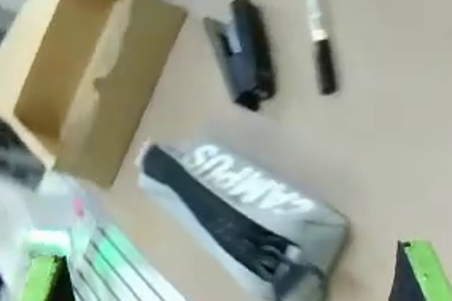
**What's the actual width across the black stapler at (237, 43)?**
Approximately 5.2 cm.

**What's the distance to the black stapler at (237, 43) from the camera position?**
Approximately 56.8 cm.

